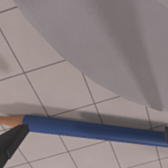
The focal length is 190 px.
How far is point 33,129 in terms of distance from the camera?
0.121 meters

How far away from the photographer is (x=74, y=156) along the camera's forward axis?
0.463 ft

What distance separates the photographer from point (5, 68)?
120mm

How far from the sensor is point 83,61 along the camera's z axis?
91 mm

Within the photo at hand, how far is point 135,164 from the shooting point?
140 mm

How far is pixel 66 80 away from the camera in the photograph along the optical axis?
4.68 inches

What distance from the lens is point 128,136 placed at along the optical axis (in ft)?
0.389

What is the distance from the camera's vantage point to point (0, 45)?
0.115 metres
